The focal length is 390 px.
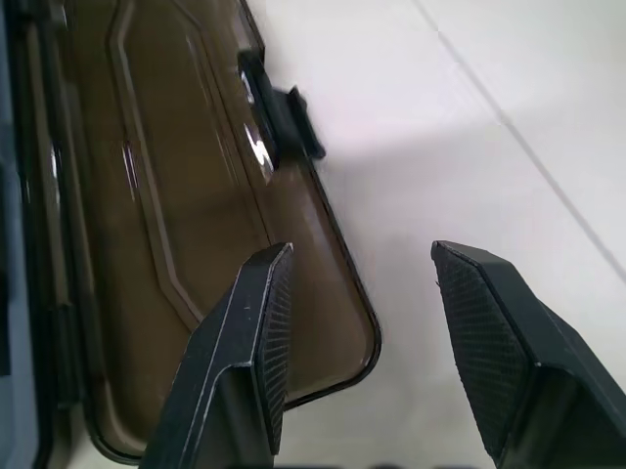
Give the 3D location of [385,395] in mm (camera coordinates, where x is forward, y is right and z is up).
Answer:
(98, 19, -41)

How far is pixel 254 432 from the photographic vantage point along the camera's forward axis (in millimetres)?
65

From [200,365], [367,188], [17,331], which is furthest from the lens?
[367,188]

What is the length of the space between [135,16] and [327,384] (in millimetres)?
167

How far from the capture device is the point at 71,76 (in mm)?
148

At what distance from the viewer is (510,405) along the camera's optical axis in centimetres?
6.2

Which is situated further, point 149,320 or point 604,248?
point 604,248

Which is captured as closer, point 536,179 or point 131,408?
point 131,408

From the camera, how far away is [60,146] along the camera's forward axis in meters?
0.13

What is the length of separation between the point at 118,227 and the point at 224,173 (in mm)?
40

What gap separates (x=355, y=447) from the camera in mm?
93

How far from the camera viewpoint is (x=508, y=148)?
0.17 m

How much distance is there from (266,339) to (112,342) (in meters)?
0.07

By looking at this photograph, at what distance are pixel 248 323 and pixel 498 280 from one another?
1.83 inches

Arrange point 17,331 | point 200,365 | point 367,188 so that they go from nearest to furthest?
point 200,365, point 17,331, point 367,188

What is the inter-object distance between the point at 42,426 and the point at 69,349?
0.065 ft

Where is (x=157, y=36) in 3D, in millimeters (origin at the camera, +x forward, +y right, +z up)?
(162, -64, 83)

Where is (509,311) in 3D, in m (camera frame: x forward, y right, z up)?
(0.065, 0.034, -0.013)

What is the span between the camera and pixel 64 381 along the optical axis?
0.347ft

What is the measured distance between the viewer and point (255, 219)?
135 mm

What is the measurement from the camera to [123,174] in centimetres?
13.6

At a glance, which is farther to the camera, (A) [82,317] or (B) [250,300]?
(A) [82,317]
